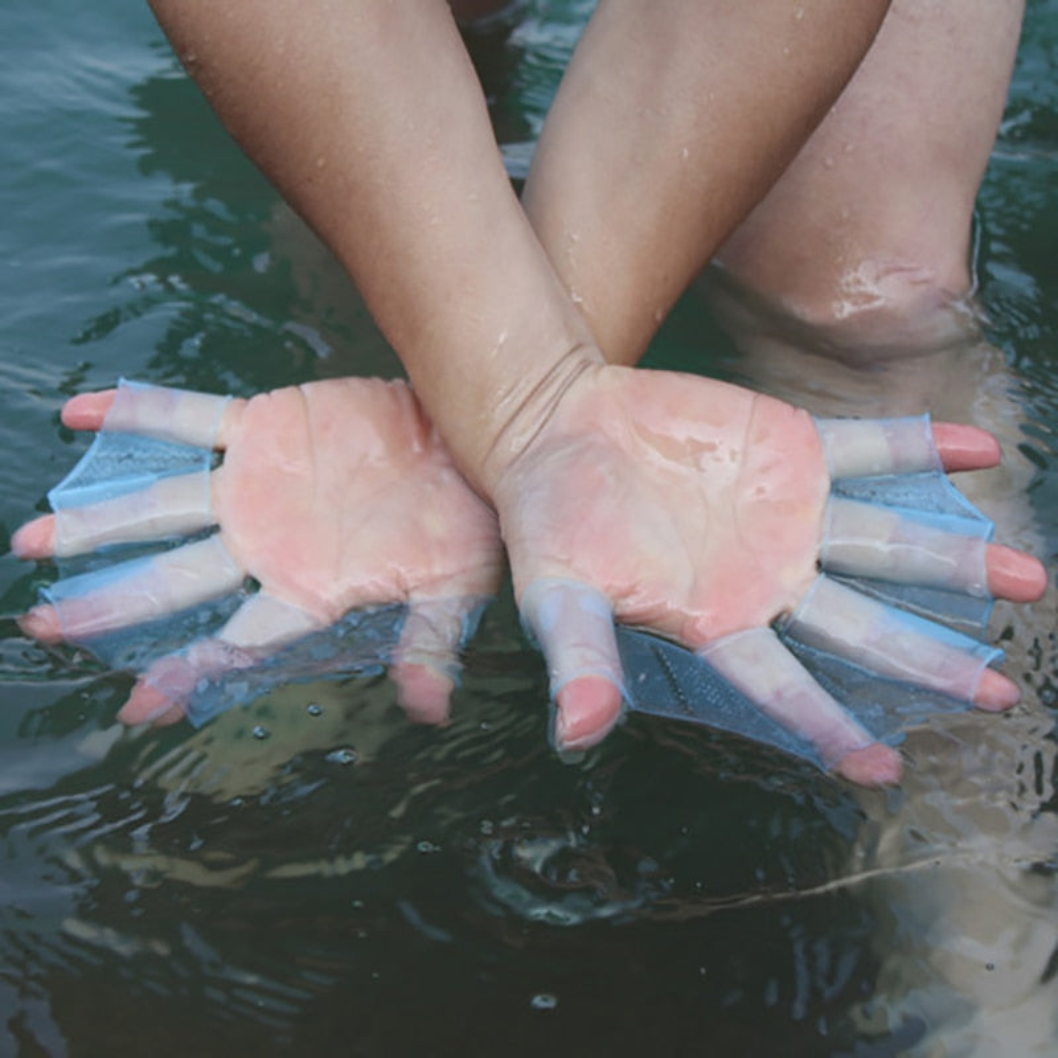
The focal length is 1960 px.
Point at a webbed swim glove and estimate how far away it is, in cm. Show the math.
Pixel: (835, 627)
Edges: (557, 718), (985, 560)
Size in the image = sqrt((985 - 557)^2 + (718 - 560)^2) = 456 px
Real size ≈ 14.0 cm
Depth = focal length * real size / size in the image = 1960 * 14.0 / 456 = 60.2 cm
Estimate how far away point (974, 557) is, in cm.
60.7
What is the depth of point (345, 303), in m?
0.839
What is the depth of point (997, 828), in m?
0.610
